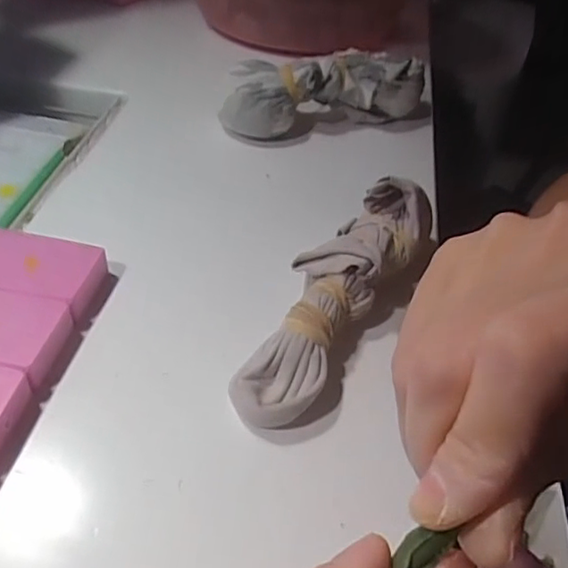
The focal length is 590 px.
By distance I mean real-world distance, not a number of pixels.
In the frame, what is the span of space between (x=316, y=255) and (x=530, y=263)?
0.19m

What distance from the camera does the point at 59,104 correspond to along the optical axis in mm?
492

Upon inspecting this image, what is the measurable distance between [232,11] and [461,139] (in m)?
0.37

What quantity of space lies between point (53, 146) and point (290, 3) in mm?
245

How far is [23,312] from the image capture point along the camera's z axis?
29.3 cm

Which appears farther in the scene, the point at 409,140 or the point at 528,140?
the point at 528,140

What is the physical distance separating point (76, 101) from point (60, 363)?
282 mm

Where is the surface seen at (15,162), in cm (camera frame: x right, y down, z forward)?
(-17.9, -8.1, 39.5)

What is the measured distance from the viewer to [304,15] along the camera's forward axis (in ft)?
1.77

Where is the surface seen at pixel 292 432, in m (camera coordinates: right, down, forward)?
(0.004, 0.069, 0.276)

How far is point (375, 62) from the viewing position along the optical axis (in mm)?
437

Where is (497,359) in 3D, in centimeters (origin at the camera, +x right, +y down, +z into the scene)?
(4.0, 1.4, 11.2)

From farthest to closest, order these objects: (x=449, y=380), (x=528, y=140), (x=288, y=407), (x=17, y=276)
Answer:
1. (x=528, y=140)
2. (x=17, y=276)
3. (x=288, y=407)
4. (x=449, y=380)

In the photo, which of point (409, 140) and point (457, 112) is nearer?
point (409, 140)

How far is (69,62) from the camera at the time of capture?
535 mm

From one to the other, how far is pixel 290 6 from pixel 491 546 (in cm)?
50.3

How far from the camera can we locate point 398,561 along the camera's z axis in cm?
12.6

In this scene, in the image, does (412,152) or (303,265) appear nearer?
(303,265)

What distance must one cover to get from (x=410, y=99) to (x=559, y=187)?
16.6cm

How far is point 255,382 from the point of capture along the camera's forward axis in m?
0.28

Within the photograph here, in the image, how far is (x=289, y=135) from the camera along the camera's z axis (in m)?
0.45

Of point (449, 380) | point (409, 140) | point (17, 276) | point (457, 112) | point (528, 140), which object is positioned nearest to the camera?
point (449, 380)

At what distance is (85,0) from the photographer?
644 mm
